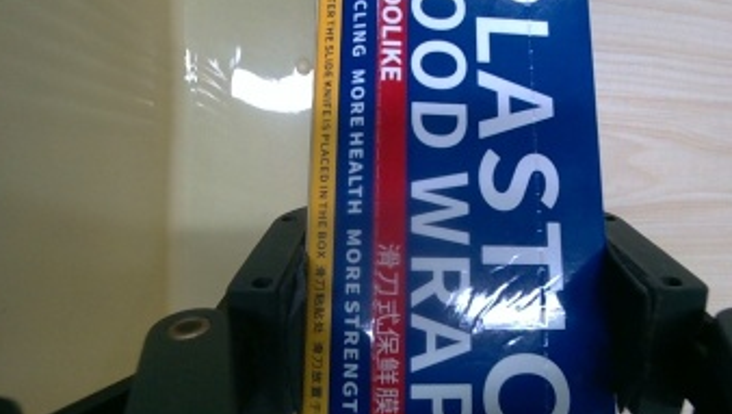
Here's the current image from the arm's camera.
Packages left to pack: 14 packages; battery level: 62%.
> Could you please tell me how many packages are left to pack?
14 packages
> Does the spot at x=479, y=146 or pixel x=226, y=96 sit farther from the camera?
Pixel x=226, y=96.
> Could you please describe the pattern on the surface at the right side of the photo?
Light wood grain
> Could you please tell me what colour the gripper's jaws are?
Black or very dark grey
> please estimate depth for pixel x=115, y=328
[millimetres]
Around 211mm.
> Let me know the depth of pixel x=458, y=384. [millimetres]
Around 78mm.
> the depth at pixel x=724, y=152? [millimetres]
Around 297mm.
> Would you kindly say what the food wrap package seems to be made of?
It seems to be made of printed cardboard with a shiny finish.
